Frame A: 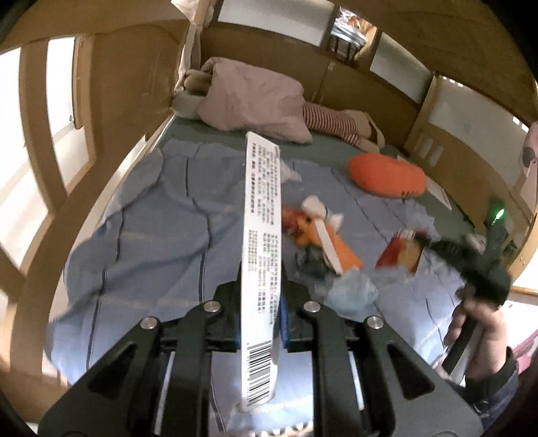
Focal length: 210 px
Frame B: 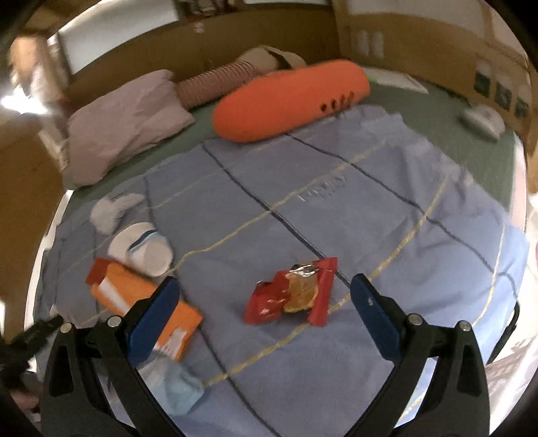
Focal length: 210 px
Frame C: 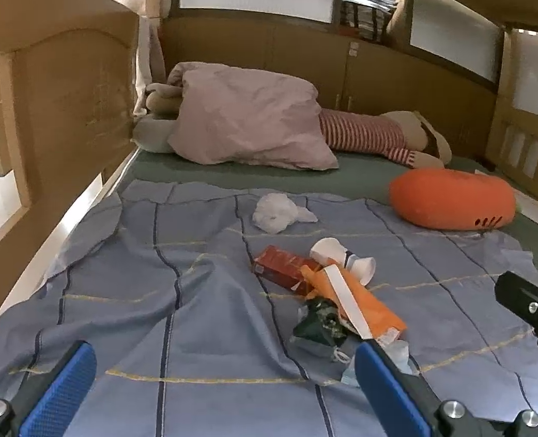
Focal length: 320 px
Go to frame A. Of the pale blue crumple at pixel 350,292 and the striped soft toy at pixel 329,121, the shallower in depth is the pale blue crumple.
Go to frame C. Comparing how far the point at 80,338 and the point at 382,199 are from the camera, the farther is the point at 382,199.
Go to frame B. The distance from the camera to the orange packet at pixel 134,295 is 19.3 centimeters.
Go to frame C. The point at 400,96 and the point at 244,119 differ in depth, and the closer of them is the point at 244,119.
